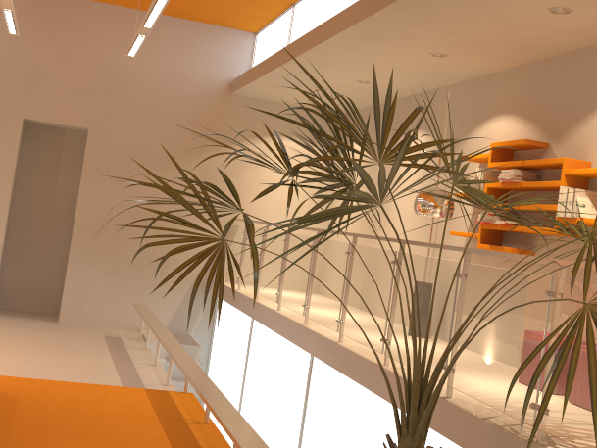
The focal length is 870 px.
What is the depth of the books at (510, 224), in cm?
717.9
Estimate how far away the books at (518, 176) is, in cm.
725.0
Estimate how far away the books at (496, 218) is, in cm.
747.3
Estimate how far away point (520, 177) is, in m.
7.228
